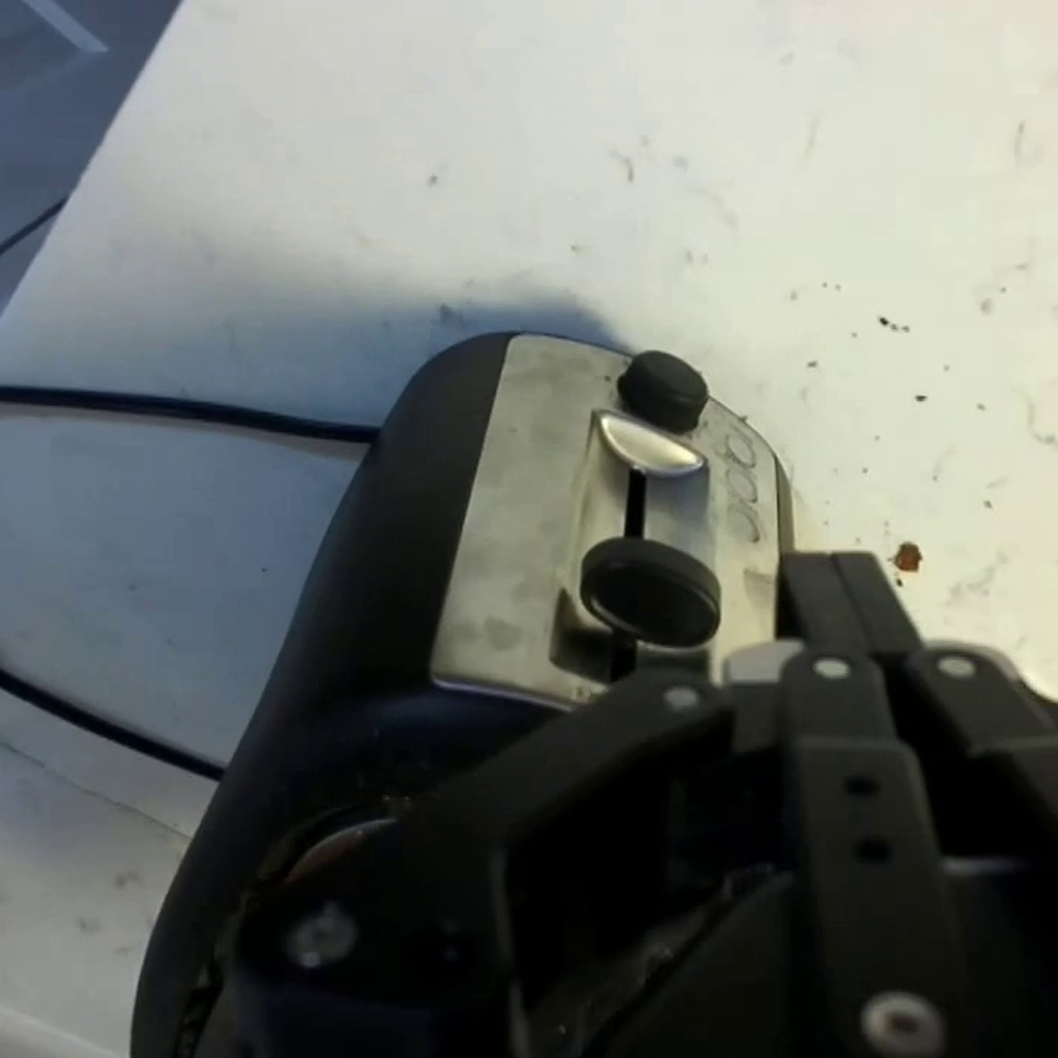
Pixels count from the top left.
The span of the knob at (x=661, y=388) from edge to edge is 2.8 centimeters.
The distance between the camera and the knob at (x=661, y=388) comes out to 33.5 centimeters.
